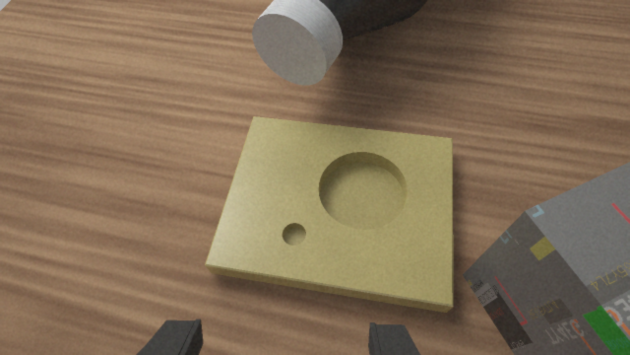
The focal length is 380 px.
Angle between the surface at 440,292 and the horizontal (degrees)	0 degrees
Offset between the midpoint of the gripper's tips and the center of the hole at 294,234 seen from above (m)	0.03 m
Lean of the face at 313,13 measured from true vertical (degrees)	62 degrees
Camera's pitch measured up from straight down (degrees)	31 degrees
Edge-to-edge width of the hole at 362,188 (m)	0.03 m
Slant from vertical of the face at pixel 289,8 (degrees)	90 degrees
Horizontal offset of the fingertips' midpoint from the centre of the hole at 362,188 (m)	0.06 m
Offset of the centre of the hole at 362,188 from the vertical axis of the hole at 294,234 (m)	0.03 m
